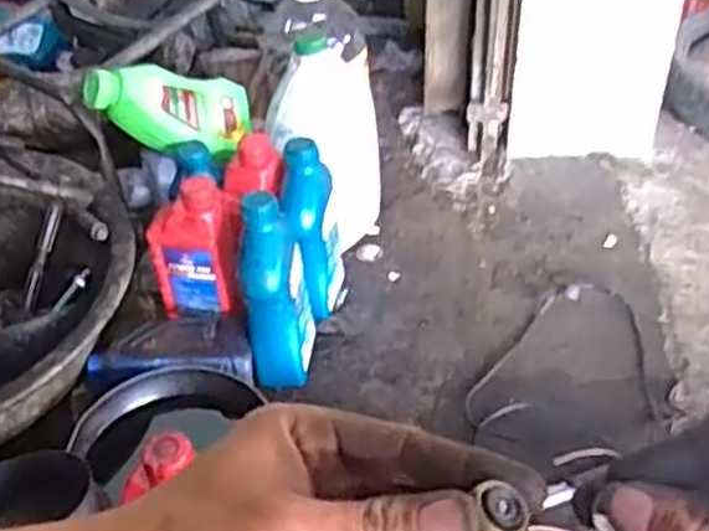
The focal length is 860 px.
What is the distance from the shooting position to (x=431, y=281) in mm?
1206

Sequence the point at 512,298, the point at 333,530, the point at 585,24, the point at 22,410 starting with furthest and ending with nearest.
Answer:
the point at 585,24 > the point at 512,298 > the point at 22,410 > the point at 333,530

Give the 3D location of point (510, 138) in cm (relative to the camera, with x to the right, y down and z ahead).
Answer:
(24.5, -20.1, 140.1)

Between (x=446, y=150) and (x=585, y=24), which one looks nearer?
(x=585, y=24)

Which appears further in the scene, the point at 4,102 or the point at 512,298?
the point at 4,102

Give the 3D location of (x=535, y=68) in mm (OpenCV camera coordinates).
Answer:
(271, -296, 1345)

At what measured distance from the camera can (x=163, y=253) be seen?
1.069m

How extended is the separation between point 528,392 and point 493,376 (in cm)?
4.4

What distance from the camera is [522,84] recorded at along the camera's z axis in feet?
4.456

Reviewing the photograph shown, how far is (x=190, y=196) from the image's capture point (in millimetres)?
1021

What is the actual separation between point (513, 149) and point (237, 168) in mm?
508

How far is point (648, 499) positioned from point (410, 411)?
2.462ft

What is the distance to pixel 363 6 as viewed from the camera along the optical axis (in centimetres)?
185.4

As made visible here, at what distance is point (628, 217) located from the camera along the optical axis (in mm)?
1260

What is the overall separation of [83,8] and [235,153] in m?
0.810

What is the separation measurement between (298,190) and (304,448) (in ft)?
2.577

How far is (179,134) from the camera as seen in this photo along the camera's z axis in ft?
3.641

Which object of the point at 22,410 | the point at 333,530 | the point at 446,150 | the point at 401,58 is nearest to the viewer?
the point at 333,530

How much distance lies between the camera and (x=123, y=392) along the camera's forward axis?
0.994 meters

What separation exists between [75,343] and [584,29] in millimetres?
847

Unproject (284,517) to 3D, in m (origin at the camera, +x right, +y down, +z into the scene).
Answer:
(-0.023, 0.082, 0.277)

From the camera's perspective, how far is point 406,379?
3.500 feet

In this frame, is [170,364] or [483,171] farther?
[483,171]
